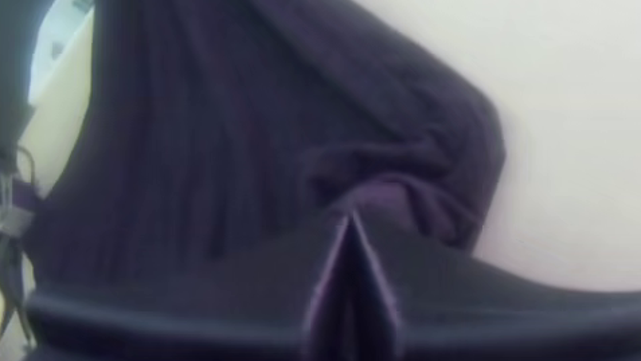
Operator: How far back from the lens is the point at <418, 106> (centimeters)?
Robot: Roughly 25.6 cm
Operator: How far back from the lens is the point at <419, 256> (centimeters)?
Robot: Roughly 7.0 cm
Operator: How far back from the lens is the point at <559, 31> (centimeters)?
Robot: Roughly 23.4 cm
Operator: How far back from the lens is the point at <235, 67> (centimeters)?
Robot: Roughly 37.6 cm
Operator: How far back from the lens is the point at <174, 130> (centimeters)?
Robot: Roughly 41.3 cm
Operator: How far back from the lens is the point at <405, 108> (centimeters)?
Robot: Roughly 25.9 cm
